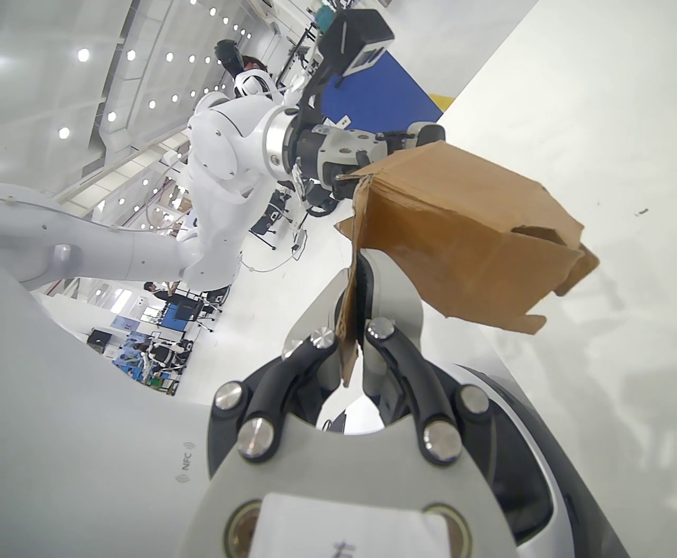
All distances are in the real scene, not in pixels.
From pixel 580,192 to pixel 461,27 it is 116.5in.
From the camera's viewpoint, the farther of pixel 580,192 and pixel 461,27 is pixel 461,27.
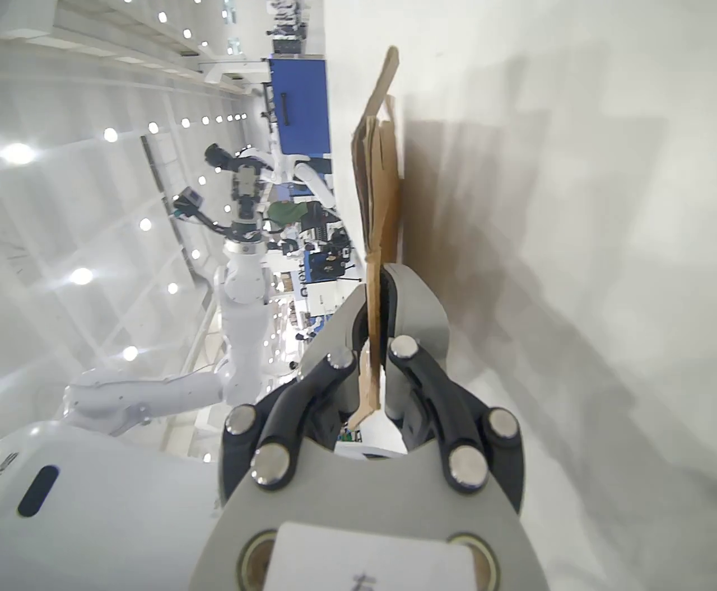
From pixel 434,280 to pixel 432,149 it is 3.6in.
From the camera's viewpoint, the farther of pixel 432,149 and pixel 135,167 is pixel 135,167.
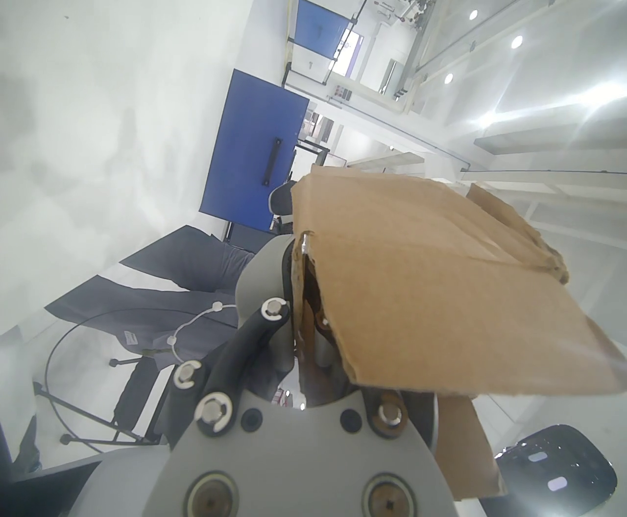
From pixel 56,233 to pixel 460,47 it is 289.2in.
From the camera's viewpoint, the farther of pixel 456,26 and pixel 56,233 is pixel 456,26.
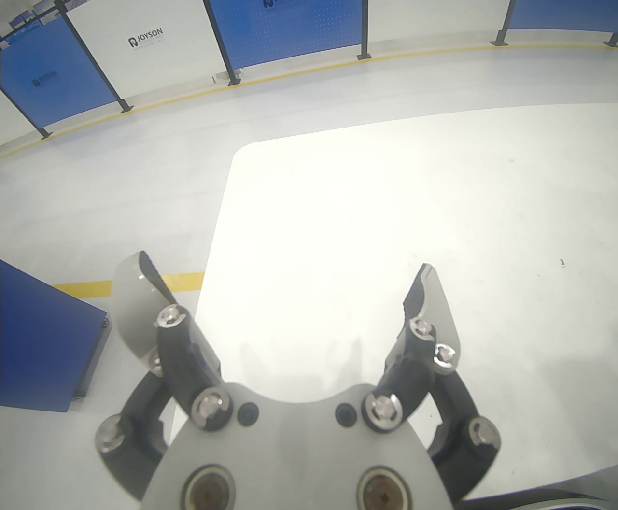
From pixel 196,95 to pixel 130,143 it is 38.6in.
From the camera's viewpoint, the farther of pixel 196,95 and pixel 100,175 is pixel 196,95.
